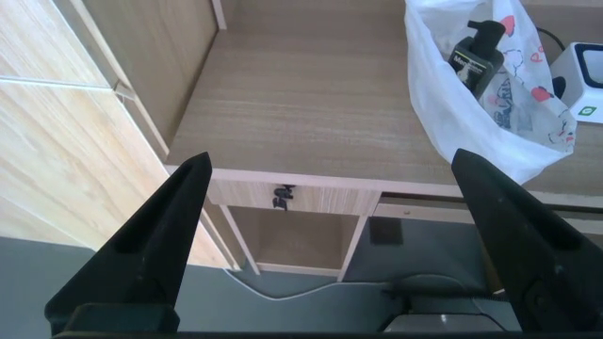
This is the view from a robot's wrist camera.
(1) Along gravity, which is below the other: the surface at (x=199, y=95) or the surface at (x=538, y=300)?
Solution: surface at (x=199, y=95)
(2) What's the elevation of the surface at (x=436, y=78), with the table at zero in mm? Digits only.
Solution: 95
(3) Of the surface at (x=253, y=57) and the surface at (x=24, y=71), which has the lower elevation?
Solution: surface at (x=253, y=57)
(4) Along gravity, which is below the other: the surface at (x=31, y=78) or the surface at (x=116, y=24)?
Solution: surface at (x=31, y=78)
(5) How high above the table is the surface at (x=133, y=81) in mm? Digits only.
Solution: 100
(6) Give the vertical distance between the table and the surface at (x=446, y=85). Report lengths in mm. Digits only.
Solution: 98
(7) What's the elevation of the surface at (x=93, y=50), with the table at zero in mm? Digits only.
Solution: 156
